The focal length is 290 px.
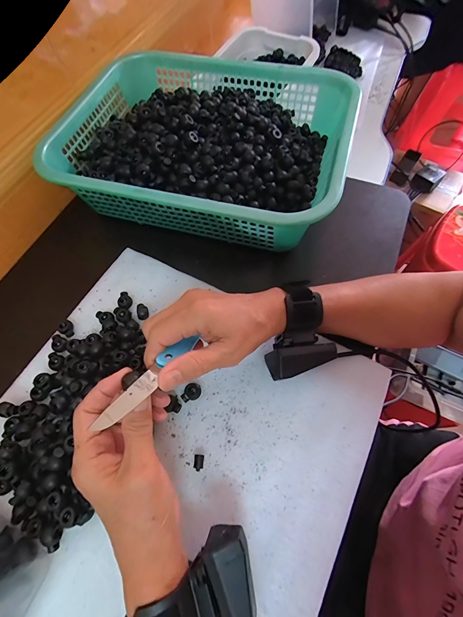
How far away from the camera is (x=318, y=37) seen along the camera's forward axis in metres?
0.87

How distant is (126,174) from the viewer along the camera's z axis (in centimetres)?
37.3

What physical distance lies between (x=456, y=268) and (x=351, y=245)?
1.796ft

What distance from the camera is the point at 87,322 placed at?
1.185ft

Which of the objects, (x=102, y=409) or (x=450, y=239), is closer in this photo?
(x=102, y=409)

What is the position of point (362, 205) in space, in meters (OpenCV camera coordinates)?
(0.199, -0.156, 0.436)

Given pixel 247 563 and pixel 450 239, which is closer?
pixel 247 563

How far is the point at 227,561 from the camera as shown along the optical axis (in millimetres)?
212

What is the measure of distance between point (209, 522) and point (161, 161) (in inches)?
15.66

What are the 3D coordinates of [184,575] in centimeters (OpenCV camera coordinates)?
(-3.5, 19.9, 21.4)

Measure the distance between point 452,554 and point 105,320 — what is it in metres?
0.40

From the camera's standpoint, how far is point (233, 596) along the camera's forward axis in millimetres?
209

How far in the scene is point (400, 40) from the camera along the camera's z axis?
2.904 feet

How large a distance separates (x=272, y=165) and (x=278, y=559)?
0.42 m

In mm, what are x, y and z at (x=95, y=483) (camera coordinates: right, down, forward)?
(-95, 123, 201)

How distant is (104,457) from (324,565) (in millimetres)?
211

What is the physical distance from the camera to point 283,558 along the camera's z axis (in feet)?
0.83

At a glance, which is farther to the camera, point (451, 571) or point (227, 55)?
point (227, 55)

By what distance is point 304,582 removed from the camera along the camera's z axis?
245 millimetres

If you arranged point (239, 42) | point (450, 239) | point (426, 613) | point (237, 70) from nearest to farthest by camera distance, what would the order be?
point (426, 613)
point (237, 70)
point (239, 42)
point (450, 239)

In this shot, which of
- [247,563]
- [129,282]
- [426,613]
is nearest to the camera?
[247,563]

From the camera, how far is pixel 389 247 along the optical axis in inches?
15.57

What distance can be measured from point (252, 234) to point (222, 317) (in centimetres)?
16.2
